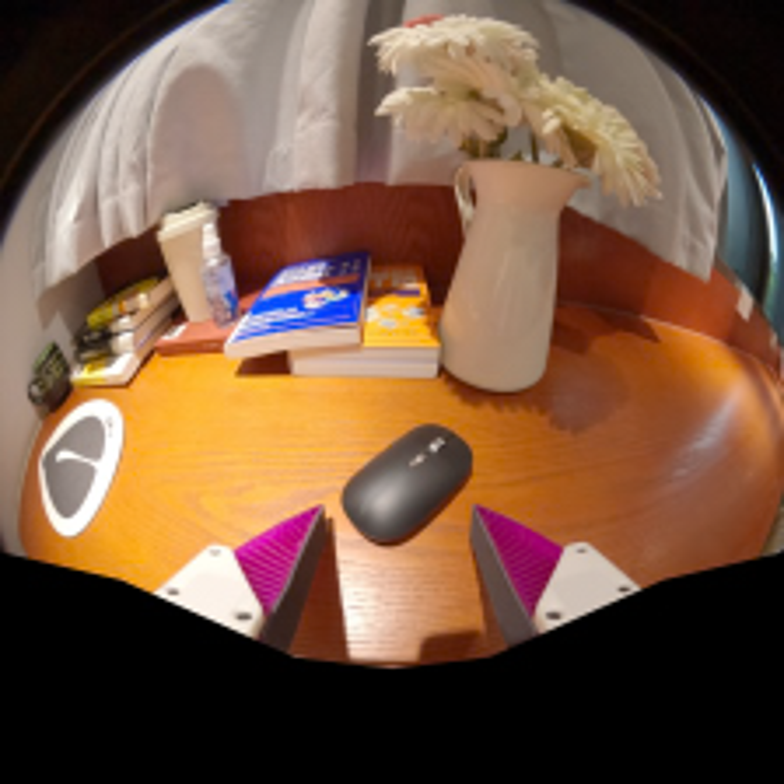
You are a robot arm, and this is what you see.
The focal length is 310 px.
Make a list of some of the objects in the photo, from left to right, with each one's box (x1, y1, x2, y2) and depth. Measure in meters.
1. brown book: [154, 290, 259, 357]; 0.336 m
2. white paper cup: [158, 203, 217, 322]; 0.265 m
3. clear spray bottle: [203, 224, 238, 326]; 0.301 m
4. blue book: [224, 252, 371, 357]; 0.315 m
5. yellow book: [287, 266, 441, 378]; 0.300 m
6. black computer mouse: [343, 424, 472, 546]; 0.199 m
7. white pitcher vase: [441, 161, 588, 392]; 0.242 m

